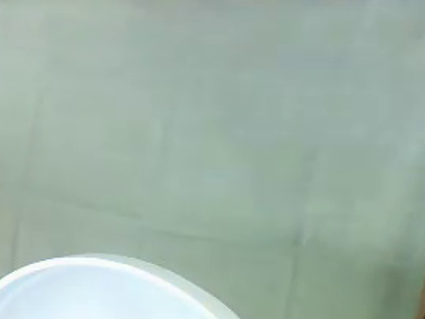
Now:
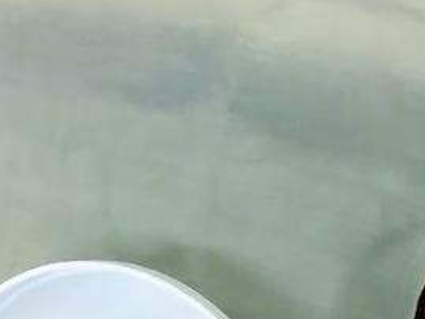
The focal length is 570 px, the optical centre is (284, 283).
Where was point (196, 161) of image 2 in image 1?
[322, 108]
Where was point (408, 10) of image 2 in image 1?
[424, 31]
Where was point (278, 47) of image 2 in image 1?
[365, 50]
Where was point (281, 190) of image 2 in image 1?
[367, 122]
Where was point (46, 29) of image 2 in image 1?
[239, 39]
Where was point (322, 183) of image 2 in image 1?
[388, 116]
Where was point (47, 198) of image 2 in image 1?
[237, 131]
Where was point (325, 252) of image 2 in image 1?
[391, 151]
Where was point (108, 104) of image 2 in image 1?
[275, 80]
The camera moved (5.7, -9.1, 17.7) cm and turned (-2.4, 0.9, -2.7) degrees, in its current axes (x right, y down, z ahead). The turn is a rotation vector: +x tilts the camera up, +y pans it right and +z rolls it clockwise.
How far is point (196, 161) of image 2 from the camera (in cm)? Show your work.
In image 1: (322, 108)
Lens distortion: too large to triangulate
Depth by eye ≈ 19.5 cm
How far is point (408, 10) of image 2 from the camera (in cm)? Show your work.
In image 1: (424, 31)
Lens distortion: too large to triangulate
Depth by eye ≈ 17.8 cm
